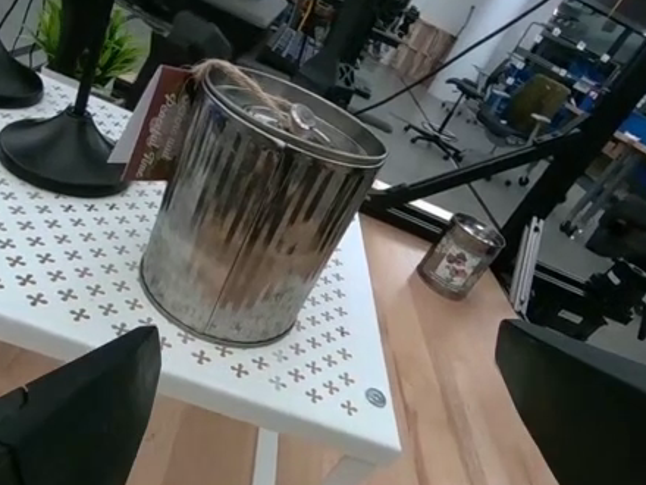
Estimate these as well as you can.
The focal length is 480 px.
> For alignment with the tag located at (149,146), how should the TCP move across and up or down in its own frame?
left: 0.064 meters / up: 0.032 meters
> What is the forward (approach-axis) distance from the jaw tips to the tag located at (149,146)?
roughly 0.098 meters
